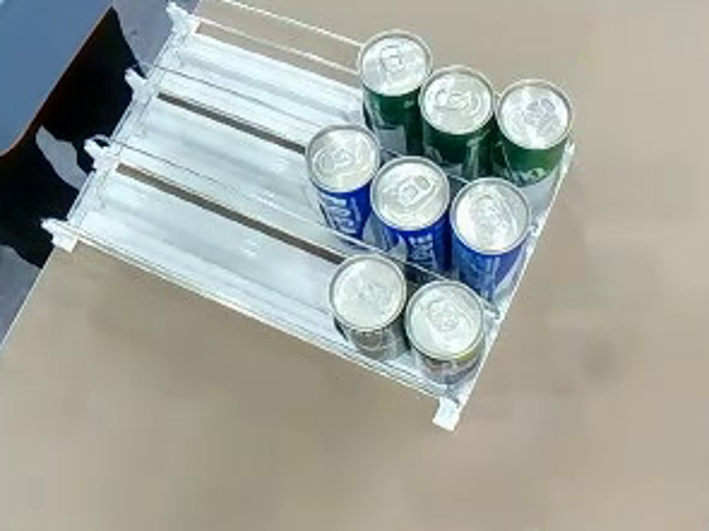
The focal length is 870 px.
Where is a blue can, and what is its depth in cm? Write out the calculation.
Position in the image: (409, 198)
Edges: (376, 215), (445, 215)
Apparent span = 445 − 376 = 69 px
True span ≈ 4.5 cm
Depth = focal length × true span ÷ apparent span = 870 × 4.5 ÷ 69 = 56.7 cm
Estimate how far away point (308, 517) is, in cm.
65.2
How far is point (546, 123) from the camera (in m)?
0.547
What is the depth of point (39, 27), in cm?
52.3
